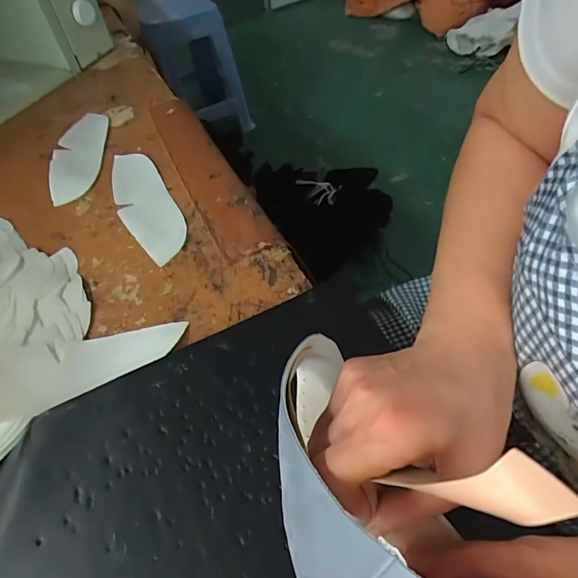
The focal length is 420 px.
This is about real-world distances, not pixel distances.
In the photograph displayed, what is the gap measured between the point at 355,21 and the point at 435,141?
3.962 ft

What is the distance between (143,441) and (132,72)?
1.995 feet

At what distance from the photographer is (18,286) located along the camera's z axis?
0.372 m

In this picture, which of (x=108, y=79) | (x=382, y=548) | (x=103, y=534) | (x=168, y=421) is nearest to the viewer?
(x=382, y=548)

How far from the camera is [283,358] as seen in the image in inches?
12.16

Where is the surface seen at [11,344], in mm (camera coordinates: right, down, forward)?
(-214, 43, 323)

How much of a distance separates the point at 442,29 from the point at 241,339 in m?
2.551

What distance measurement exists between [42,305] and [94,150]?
0.247 m

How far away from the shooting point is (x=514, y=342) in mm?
232

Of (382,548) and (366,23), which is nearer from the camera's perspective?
(382,548)

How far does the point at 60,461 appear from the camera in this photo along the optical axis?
0.889ft

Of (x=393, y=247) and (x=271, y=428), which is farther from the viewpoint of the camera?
(x=393, y=247)

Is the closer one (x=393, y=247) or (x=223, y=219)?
(x=223, y=219)

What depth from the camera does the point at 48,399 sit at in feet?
0.999

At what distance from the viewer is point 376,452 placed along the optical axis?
19.1cm

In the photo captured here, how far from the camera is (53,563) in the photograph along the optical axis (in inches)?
9.30

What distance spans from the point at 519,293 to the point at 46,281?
1.242 feet

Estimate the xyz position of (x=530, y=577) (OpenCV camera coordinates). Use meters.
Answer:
(0.105, 0.126, 0.183)

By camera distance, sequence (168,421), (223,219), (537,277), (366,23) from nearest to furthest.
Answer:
(537,277)
(168,421)
(223,219)
(366,23)

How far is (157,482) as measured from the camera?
0.259 meters

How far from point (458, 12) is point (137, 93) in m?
2.220

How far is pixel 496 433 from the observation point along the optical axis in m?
0.209

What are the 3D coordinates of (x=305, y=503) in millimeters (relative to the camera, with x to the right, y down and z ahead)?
(7, 97, 190)
